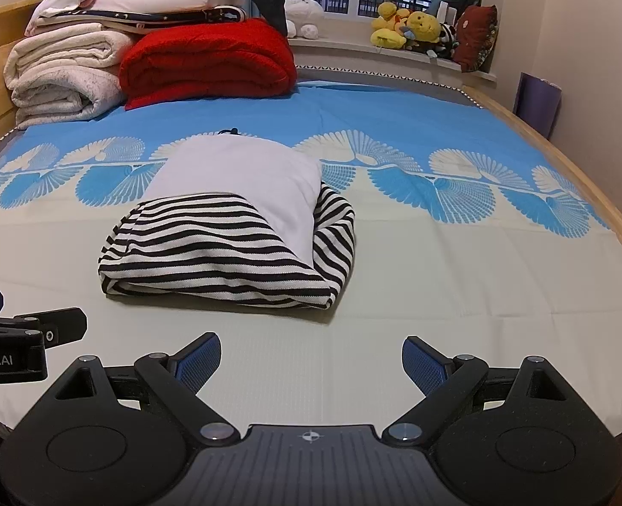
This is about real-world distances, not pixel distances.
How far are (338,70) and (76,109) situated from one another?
1.072 meters

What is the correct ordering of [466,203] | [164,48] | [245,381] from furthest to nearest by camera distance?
[164,48], [466,203], [245,381]

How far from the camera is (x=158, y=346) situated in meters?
0.300

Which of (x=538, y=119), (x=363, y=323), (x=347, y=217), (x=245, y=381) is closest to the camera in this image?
(x=245, y=381)

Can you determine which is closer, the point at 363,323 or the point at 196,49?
the point at 363,323

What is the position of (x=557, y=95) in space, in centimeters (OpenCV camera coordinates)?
(110.8, -72.9, 98.5)

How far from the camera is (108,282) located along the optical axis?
32.8cm

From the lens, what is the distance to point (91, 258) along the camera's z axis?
386 mm

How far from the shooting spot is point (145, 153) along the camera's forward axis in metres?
0.630

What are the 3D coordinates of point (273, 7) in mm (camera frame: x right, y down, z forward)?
(-133, -869, 879)

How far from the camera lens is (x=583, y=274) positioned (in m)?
0.418

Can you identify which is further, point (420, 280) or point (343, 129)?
point (343, 129)

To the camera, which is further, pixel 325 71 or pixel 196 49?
pixel 325 71

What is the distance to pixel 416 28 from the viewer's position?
47.72 inches

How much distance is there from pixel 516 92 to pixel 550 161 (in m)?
0.644

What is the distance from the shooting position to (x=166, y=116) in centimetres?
80.5

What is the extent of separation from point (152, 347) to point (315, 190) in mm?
291

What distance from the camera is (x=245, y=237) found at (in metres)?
0.341

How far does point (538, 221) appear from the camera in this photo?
1.718 ft

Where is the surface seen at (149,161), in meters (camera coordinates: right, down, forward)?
(-0.346, -0.200, 0.605)

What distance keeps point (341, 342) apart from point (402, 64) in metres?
1.426

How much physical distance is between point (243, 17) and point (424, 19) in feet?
2.972
